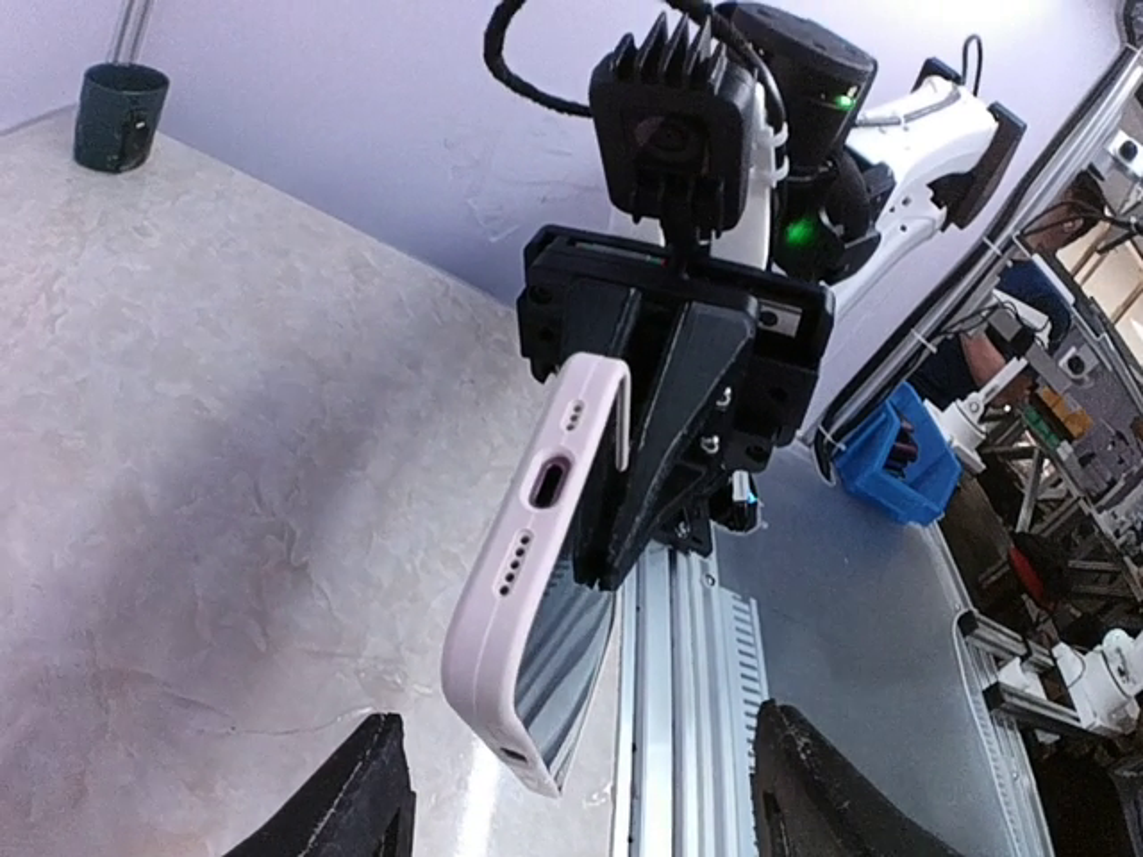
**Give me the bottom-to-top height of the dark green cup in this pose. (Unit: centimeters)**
Approx. 8.8 cm

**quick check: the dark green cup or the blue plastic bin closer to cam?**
The dark green cup

